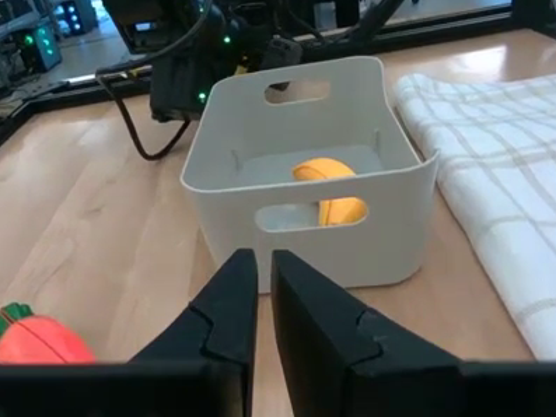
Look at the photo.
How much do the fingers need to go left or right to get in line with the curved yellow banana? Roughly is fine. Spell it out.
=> six centimetres right
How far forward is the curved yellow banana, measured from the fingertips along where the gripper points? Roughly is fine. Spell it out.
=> fifteen centimetres
